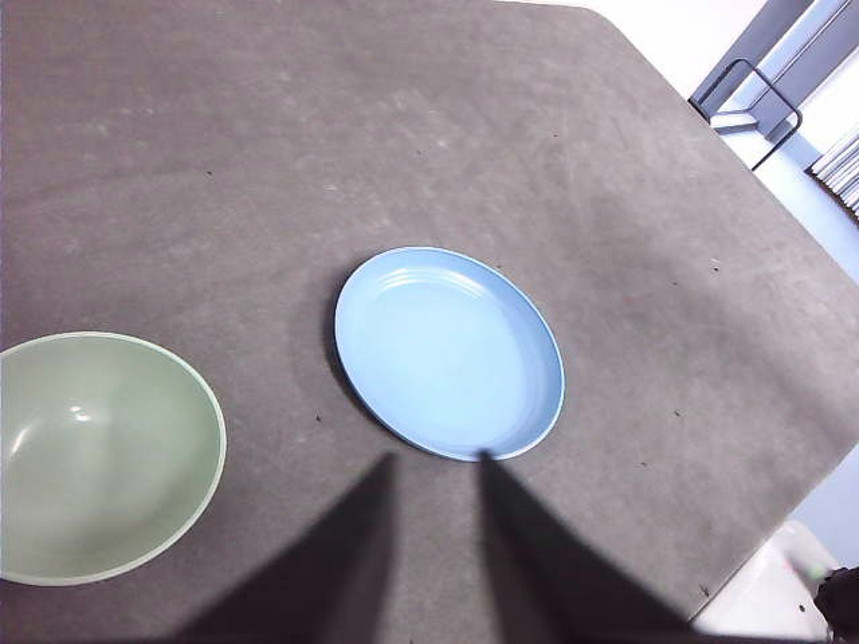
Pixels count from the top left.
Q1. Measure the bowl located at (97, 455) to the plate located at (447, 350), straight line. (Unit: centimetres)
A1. 25.9

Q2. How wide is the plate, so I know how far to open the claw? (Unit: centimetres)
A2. 20.0

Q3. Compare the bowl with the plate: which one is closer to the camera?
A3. bowl

